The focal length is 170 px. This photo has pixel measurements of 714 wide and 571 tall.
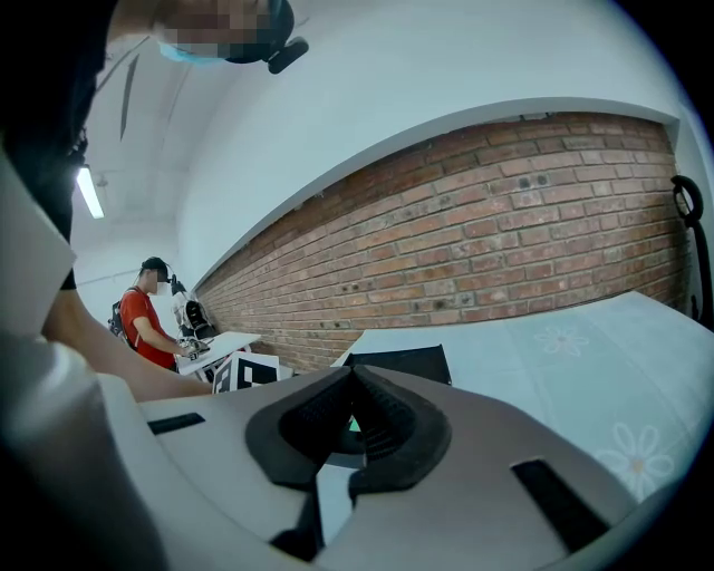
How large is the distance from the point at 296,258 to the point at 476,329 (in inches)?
35.23

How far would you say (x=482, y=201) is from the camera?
44.3 centimetres

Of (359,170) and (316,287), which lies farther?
(316,287)

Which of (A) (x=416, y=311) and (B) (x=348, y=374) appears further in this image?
(A) (x=416, y=311)

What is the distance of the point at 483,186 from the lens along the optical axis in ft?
1.407

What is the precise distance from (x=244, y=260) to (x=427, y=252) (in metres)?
1.310

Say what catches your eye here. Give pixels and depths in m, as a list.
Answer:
- black box [403, 363]: 0.352 m

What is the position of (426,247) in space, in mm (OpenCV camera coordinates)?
(249, -127, 568)

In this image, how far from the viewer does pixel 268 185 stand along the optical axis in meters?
0.709

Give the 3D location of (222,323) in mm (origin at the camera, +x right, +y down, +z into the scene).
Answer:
(-1816, 560, 1900)

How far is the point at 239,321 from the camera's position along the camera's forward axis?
1.525m

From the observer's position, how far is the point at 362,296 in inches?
29.14

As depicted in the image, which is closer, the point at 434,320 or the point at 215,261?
the point at 434,320

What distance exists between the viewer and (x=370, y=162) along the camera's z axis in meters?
0.541

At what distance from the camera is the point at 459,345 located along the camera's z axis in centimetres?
45.4

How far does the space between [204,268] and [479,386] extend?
2312mm

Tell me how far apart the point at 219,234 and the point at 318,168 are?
3.650 ft

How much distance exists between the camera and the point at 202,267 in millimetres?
1542
